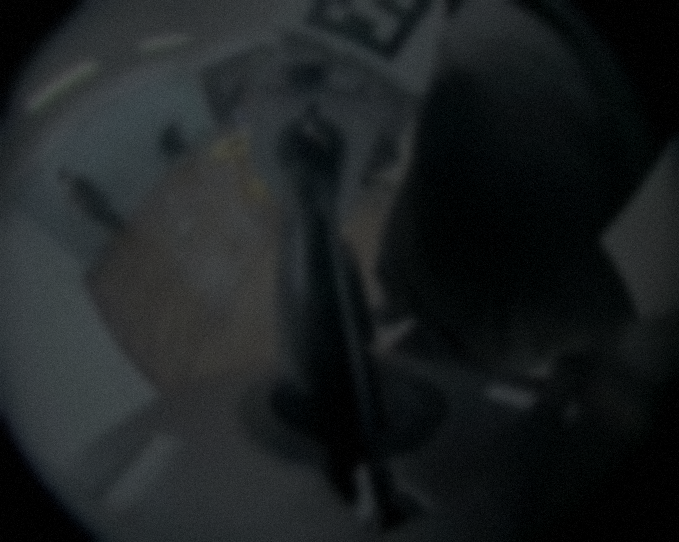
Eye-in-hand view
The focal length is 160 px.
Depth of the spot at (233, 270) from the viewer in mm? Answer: 1161
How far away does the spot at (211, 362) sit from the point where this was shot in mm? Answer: 820
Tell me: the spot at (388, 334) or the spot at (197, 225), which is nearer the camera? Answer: spot at (388, 334)
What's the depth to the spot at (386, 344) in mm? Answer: 913
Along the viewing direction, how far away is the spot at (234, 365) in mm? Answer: 828
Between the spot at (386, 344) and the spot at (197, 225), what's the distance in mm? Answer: 2151
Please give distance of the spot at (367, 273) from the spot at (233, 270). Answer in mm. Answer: 1061
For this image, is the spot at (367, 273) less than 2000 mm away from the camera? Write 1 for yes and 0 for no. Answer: 1
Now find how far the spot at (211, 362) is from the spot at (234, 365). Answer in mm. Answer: 183
